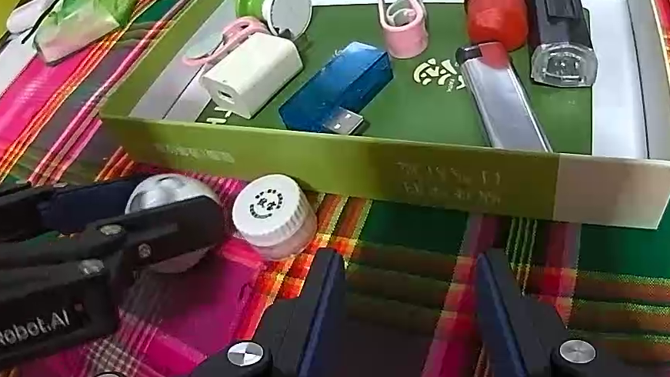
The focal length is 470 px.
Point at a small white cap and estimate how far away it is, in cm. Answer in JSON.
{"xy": [274, 216], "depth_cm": 15.5}
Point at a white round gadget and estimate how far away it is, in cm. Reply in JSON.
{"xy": [167, 188], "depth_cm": 16.8}
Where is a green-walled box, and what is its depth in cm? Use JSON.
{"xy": [611, 167], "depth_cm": 12.6}
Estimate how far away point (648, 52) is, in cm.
17.6
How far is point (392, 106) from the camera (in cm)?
20.5
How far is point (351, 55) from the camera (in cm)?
20.9
